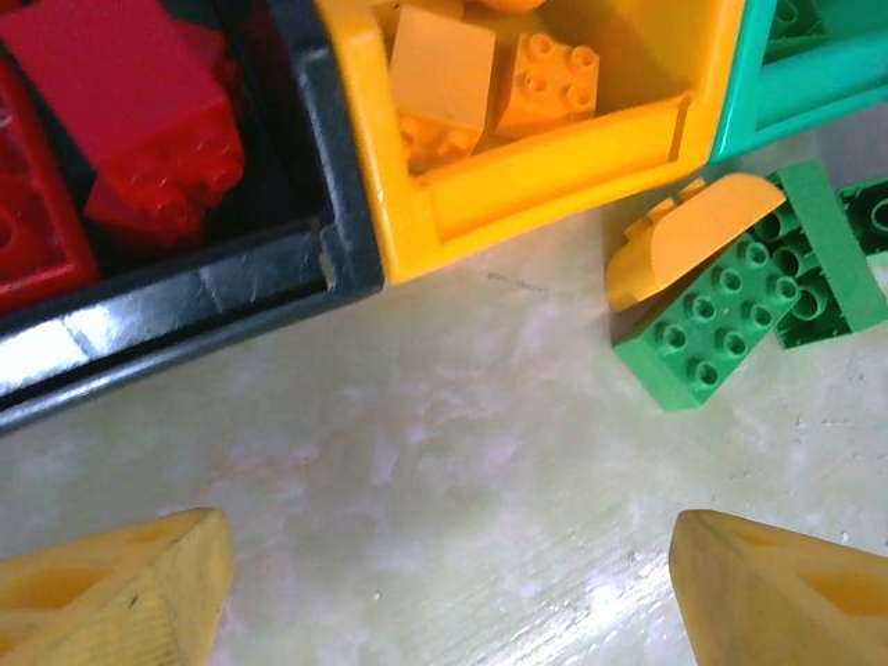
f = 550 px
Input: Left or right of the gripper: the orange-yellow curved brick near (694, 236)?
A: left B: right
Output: B
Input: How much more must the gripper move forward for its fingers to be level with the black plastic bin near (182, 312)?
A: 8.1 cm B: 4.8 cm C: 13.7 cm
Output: B
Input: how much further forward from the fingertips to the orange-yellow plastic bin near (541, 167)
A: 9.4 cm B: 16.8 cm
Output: A
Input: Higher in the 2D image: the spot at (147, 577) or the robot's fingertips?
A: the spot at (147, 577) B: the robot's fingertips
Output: B
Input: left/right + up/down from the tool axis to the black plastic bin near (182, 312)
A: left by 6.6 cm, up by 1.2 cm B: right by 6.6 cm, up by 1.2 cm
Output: A
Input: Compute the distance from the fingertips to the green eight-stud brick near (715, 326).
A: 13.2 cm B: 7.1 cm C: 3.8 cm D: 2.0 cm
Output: A
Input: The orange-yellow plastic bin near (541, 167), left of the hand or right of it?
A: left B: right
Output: B
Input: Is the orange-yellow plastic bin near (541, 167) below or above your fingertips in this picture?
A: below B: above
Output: B
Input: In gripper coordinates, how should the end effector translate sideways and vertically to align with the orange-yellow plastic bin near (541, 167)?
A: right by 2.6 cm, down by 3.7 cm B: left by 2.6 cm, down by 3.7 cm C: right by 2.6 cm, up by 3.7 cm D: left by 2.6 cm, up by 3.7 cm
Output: C
